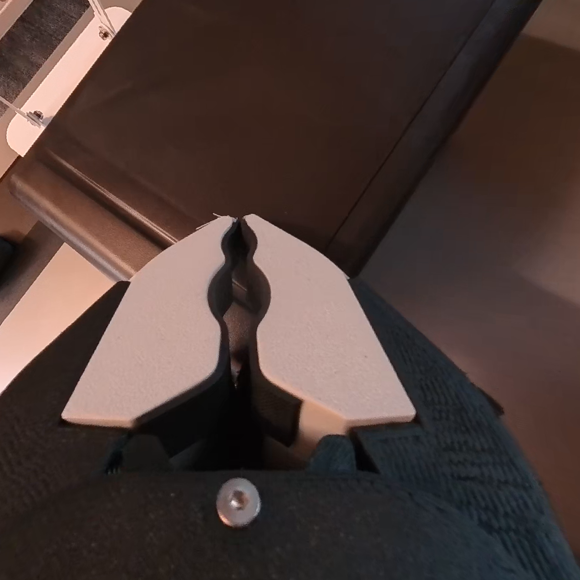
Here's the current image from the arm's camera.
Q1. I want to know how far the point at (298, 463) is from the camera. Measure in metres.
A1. 0.323 metres

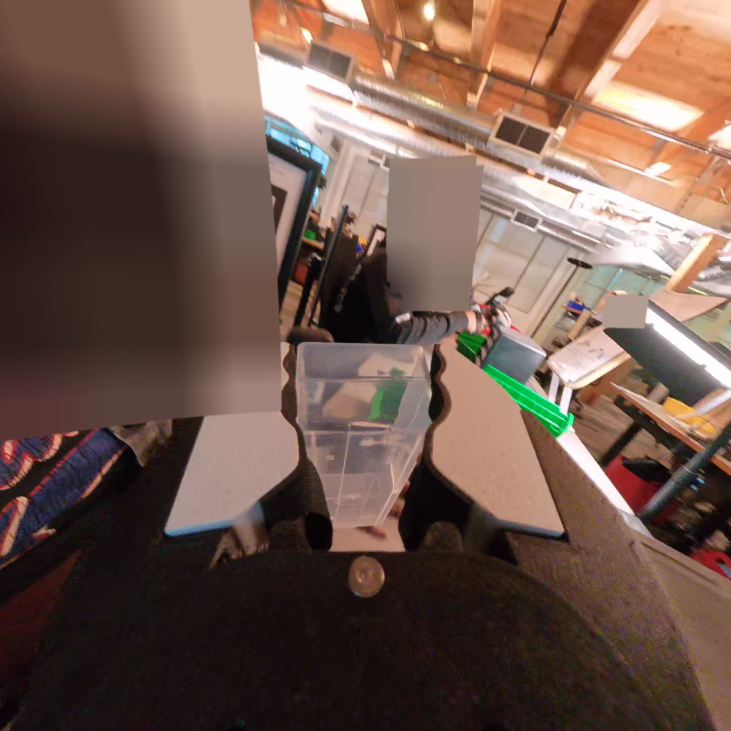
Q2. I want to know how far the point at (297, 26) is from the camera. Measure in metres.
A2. 4.290 metres

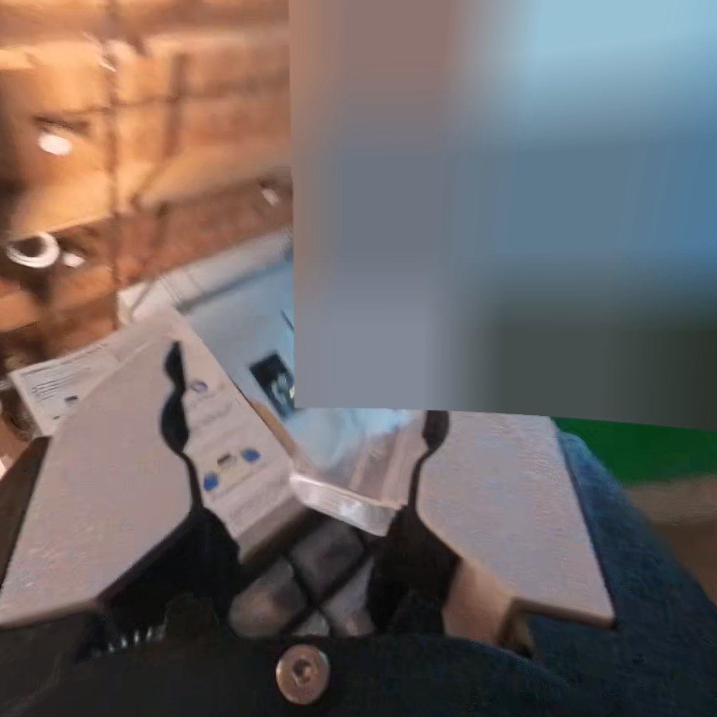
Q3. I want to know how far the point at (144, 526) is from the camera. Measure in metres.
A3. 0.066 metres

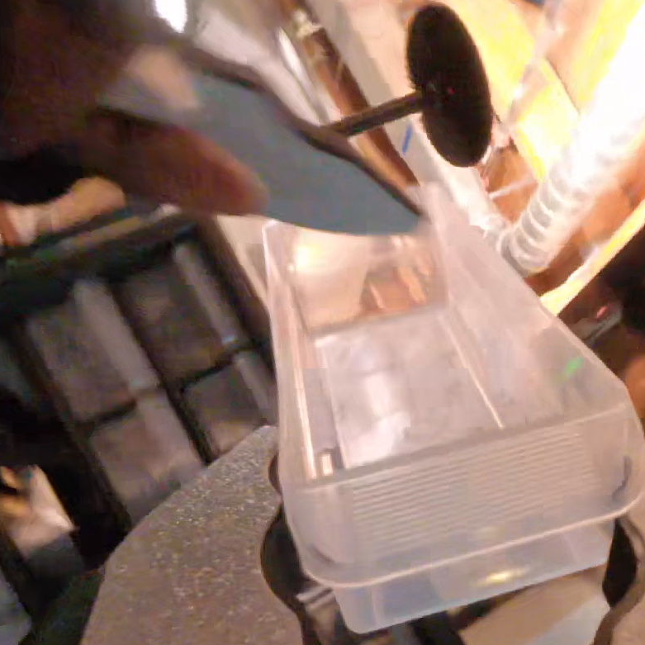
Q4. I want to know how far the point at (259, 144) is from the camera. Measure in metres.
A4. 0.154 metres

